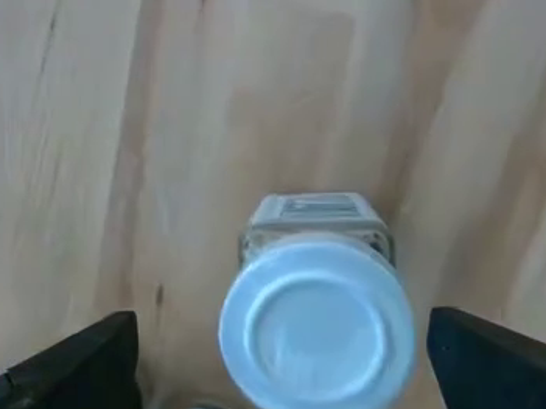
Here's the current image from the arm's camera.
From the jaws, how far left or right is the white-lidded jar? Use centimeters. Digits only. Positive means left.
-1

